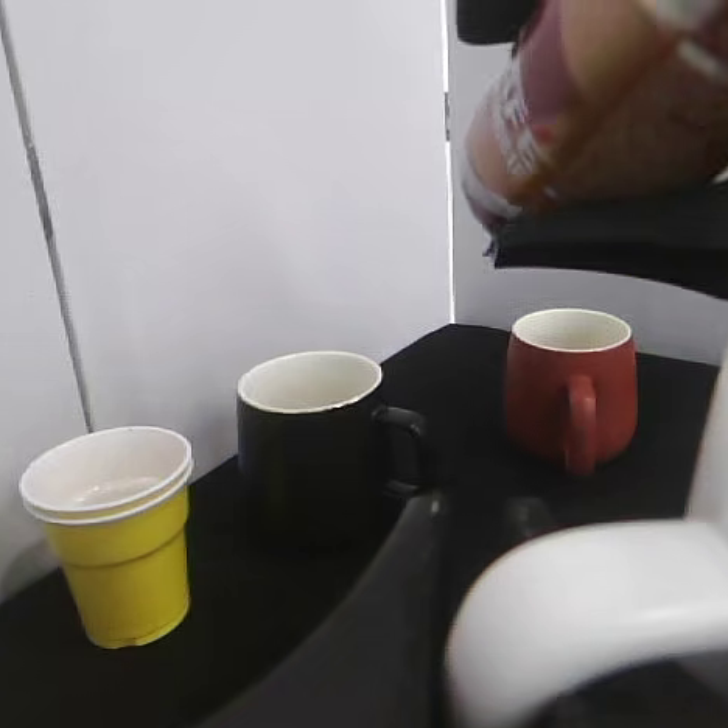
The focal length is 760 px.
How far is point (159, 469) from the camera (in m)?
0.370
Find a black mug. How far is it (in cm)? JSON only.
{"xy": [319, 437], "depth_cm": 39.7}
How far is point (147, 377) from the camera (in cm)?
44.5
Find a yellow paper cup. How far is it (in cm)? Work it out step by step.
Pixel: (109, 531)
Edges: (107, 430), (107, 647)
Apparent size = 647 - 430 = 217 px
Physical size ≈ 10.1 cm
Depth = focal length × physical size / apparent size = 760 × 10.1 / 217 = 35.4 cm
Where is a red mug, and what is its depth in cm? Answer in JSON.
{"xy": [570, 385], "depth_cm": 46.1}
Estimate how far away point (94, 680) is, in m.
0.337
